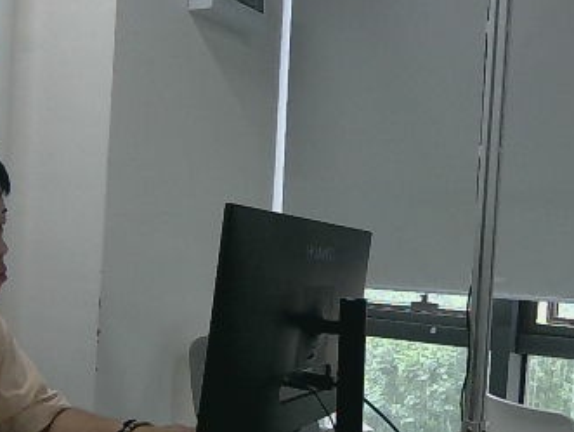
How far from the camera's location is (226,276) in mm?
970

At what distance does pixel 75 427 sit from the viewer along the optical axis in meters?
1.408

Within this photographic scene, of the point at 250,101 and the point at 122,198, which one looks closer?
the point at 122,198

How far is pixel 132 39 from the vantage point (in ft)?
7.817

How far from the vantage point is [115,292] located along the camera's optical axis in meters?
2.328

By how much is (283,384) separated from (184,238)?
1.494 m

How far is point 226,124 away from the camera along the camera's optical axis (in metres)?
2.757

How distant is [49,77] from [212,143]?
1.757ft

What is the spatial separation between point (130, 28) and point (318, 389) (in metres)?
1.488

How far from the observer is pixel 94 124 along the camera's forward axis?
233.0cm

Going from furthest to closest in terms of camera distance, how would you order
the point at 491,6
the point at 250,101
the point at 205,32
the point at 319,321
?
the point at 250,101
the point at 205,32
the point at 491,6
the point at 319,321

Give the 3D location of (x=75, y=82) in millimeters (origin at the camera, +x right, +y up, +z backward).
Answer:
(-589, 370, -2374)

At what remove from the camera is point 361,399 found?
116.1cm

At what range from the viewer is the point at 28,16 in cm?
247.4

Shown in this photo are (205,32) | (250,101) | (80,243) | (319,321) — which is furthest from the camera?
(250,101)

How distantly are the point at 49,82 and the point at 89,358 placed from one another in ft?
2.613

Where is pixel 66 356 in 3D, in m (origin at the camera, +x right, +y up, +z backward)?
(-0.621, -0.400, -2.318)

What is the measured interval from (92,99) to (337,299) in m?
1.298

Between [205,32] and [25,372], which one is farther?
[205,32]

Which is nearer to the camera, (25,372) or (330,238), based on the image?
(330,238)

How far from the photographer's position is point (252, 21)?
2776mm

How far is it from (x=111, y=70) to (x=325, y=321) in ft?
4.373

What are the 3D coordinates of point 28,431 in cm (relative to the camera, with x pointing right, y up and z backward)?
(-43.8, -36.7, -138.7)
